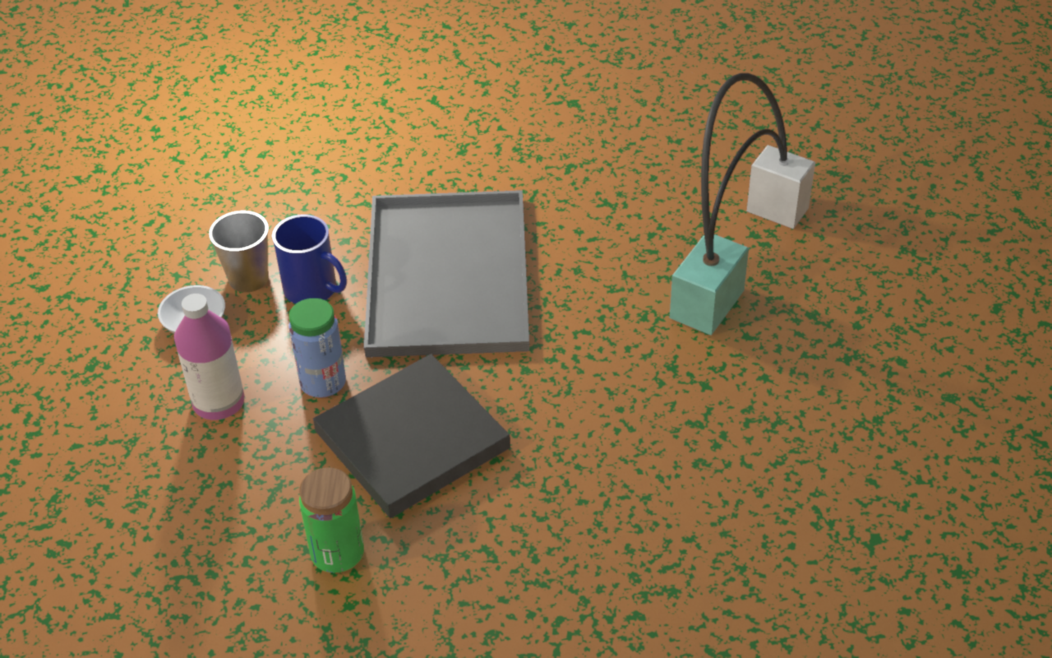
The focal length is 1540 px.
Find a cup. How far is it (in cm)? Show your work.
Position in the image: (242, 249)
Edge pixels: (238, 211), (240, 291)
Span in the image = sqrt((240 - 238)**2 + (291 - 211)**2) = 80 px
Physical span ~ 10.9 cm
Depth = focal length * physical span / span in the image = 1540 * 10.9 / 80 = 209.8 cm
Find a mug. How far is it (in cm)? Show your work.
Position in the image: (306, 259)
Edge pixels: (278, 263), (331, 253)
Span in the image = sqrt((331 - 278)**2 + (263 - 253)**2) = 54 px
Physical span ~ 7.4 cm
Depth = focal length * physical span / span in the image = 1540 * 7.4 / 54 = 211.0 cm
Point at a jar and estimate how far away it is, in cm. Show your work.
Position in the image: (331, 520)
Edge pixels: (304, 524), (359, 515)
Span in the image = sqrt((359 - 304)**2 + (524 - 515)**2) = 56 px
Physical span ~ 6.2 cm
Depth = focal length * physical span / span in the image = 1540 * 6.2 / 56 = 170.5 cm
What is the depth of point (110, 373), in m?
2.031
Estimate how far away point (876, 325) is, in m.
2.062
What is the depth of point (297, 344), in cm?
192.4
